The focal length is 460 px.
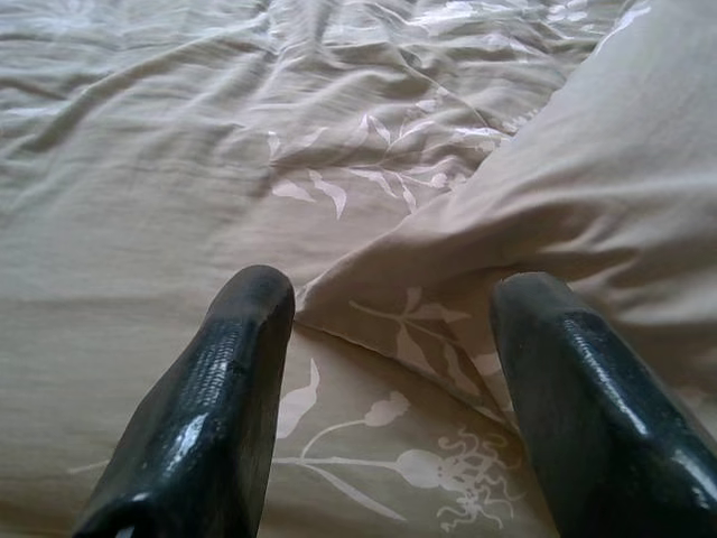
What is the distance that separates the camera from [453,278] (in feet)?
0.800

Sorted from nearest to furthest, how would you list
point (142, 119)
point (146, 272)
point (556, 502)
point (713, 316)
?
point (556, 502)
point (713, 316)
point (146, 272)
point (142, 119)

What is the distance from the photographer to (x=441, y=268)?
242 mm

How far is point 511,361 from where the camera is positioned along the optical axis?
0.307 feet

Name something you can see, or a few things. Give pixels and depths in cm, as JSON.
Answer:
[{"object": "bedsheet", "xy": [145, 181], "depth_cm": 34.0}]

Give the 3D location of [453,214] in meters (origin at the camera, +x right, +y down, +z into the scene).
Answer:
(0.049, -0.025, 0.232)

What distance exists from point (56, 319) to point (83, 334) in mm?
21

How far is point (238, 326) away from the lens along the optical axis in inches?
2.79

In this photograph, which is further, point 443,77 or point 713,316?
point 443,77

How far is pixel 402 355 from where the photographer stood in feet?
0.894

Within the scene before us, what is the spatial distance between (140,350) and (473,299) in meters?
0.202

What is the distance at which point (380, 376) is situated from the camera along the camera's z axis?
27.7cm

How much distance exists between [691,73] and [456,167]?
15.4 centimetres

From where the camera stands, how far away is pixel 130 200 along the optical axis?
1.089ft

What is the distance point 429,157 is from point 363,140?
5.4 centimetres

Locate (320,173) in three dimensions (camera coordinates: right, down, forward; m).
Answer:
(-0.027, -0.069, 0.349)

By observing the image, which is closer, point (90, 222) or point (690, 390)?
point (690, 390)

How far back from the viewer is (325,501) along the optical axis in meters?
0.251
